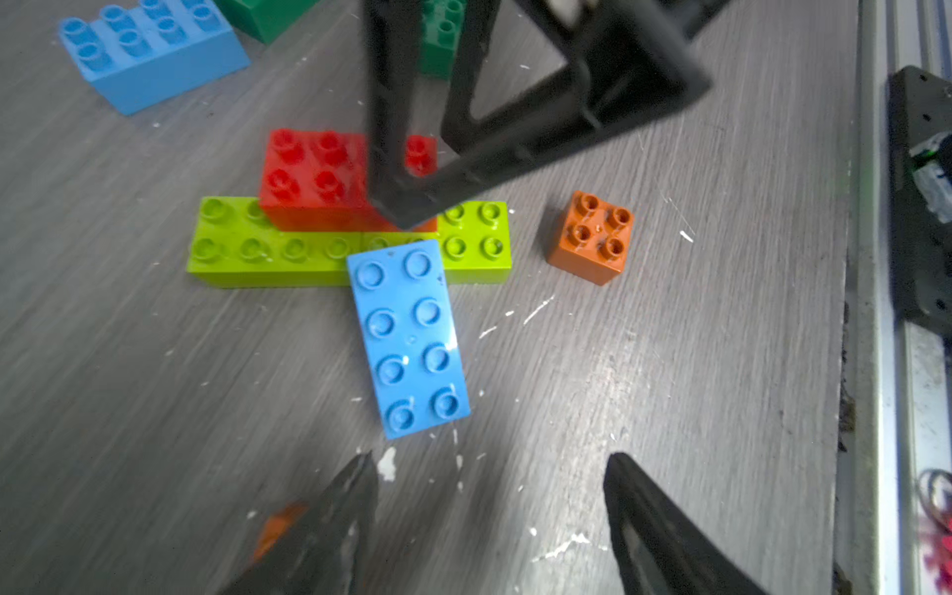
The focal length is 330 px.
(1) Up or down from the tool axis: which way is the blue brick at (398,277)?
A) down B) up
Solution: B
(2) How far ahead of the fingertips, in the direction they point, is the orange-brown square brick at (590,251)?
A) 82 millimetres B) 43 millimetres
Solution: A
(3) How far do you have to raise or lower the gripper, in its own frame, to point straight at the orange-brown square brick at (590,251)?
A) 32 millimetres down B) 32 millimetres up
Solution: B
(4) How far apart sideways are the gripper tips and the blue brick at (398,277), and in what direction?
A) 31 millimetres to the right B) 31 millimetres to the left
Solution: B
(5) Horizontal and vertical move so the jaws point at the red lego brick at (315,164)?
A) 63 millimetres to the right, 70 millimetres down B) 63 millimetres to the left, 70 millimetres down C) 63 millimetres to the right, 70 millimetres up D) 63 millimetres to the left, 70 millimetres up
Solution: D
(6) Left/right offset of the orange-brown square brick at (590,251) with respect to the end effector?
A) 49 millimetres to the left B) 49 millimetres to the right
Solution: B
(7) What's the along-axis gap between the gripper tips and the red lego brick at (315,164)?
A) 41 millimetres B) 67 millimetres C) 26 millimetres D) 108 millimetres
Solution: B
